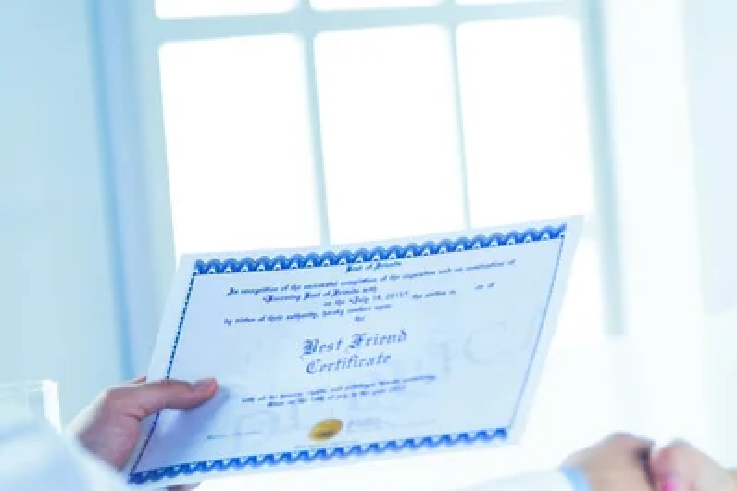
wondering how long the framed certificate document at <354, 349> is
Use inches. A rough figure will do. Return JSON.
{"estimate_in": 12}
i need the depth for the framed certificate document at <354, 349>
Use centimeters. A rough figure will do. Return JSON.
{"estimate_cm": 166}
